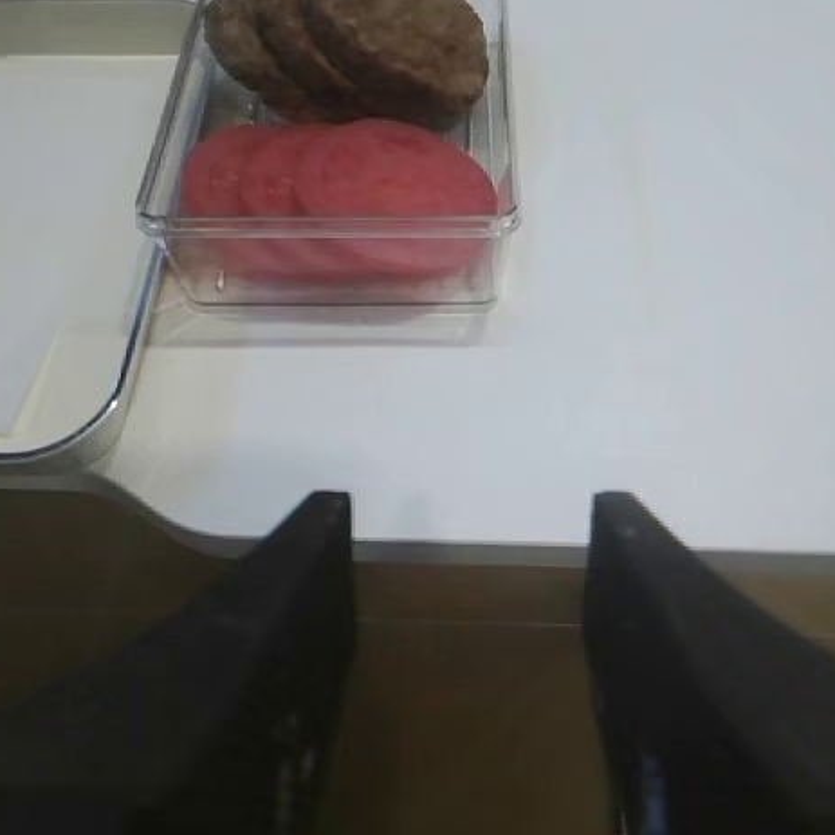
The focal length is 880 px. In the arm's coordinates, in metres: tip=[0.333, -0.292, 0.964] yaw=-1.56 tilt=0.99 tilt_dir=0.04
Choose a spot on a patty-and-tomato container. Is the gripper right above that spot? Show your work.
Patty-and-tomato container: at (206, 247)
Spot straight below the gripper: (493, 804)
Error right in the image ≈ -0.100 m
Error up in the image ≈ 0.176 m
Image right, in the arm's axes = (cos(yaw), sin(yaw)) = (cos(-1.56), sin(-1.56)) = (0.011, -1.000)
Image up, in the arm's axes = (-sin(yaw), cos(yaw)) = (1.000, 0.011)
Move = error right × image right + error up × image up = -0.100 × (0.011, -1.000) + 0.176 × (1.000, 0.011) = (0.175, 0.102) m
New position = tip + move = (0.333, -0.292) + (0.175, 0.102) = (0.508, -0.190) m
Distance to move = √(0.175² + 0.102²) = 0.203 m
Lined up (within 0.02 m)? 0.203 ≥ 0.02, so no
